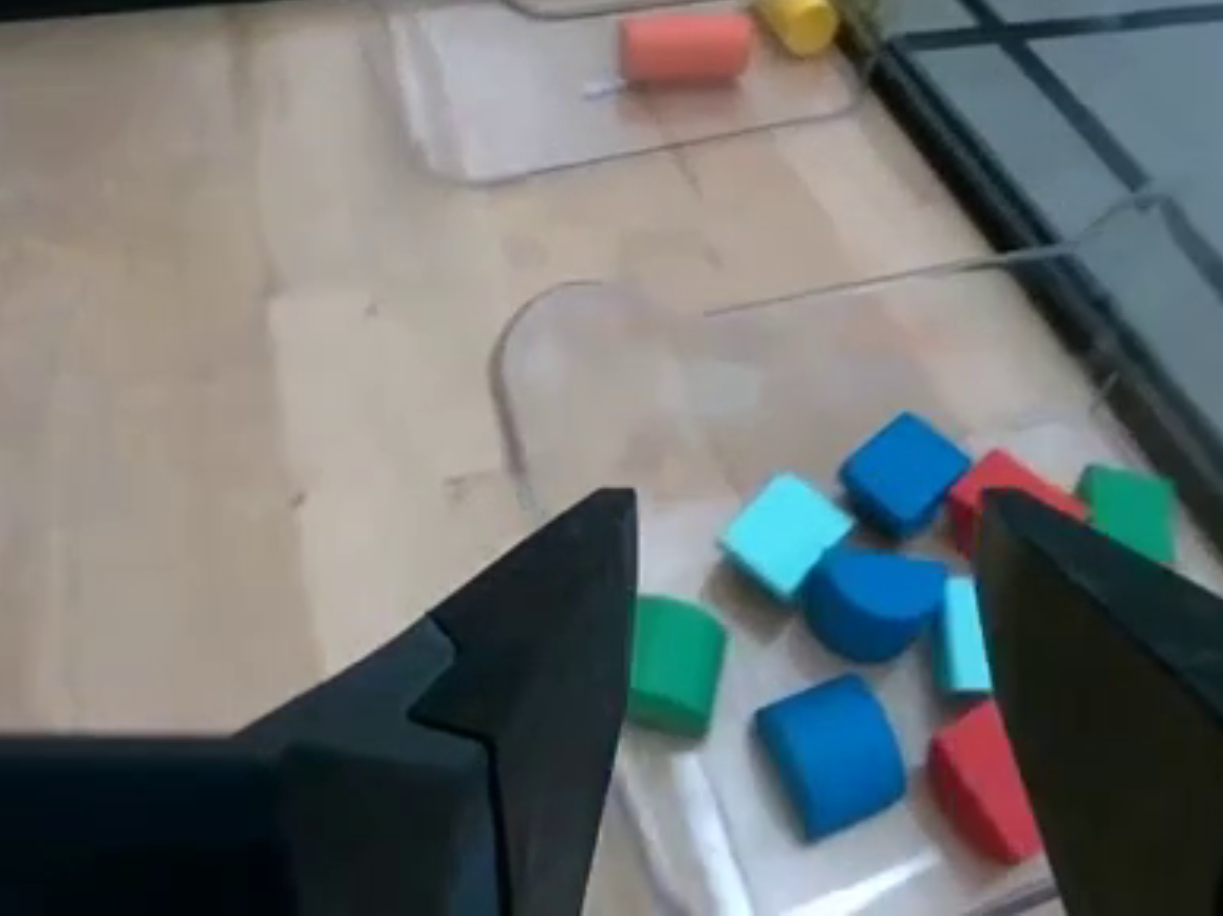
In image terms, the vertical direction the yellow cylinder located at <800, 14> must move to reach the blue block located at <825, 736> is down.
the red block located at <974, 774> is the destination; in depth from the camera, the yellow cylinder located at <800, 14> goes closer
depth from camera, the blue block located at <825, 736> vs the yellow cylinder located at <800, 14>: closer
